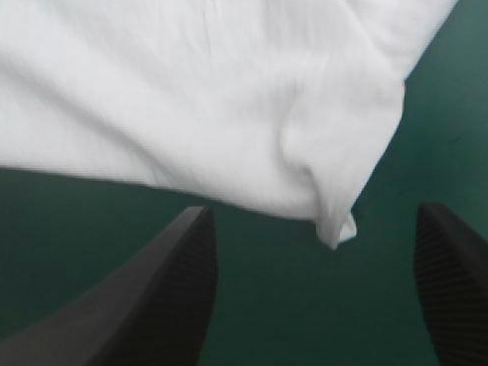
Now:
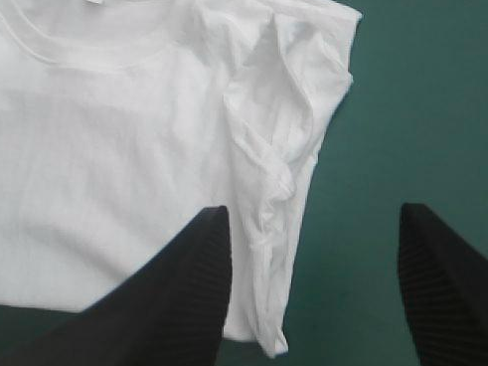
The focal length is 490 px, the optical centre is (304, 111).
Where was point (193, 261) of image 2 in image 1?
on the gripper
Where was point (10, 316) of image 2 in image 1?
out of view
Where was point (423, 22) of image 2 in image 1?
out of view
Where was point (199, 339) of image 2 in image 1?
on the gripper
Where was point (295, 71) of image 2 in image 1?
out of view
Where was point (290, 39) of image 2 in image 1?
out of view
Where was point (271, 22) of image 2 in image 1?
out of view
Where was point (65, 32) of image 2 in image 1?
out of view
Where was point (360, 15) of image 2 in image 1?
out of view
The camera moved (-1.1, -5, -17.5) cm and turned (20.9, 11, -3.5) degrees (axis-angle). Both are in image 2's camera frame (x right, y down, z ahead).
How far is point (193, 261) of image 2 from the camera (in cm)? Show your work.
Match in image 1: it moves with the camera, so can't triangulate
Estimated depth ≈ 9.1 cm
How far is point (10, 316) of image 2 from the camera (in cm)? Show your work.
Match in image 1: out of view, so can't triangulate
Estimated depth ≈ 36.1 cm
